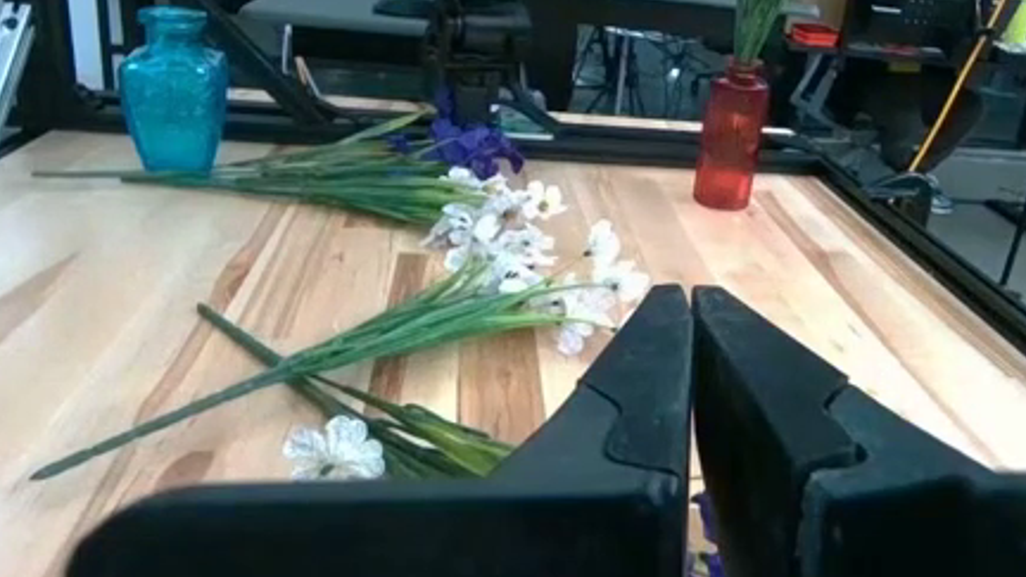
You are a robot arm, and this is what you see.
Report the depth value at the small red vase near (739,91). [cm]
65.3 centimeters
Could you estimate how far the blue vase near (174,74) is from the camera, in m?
0.563 meters
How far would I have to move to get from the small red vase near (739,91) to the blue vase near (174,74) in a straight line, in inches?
17.3 inches
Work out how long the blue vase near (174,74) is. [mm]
123 millimeters
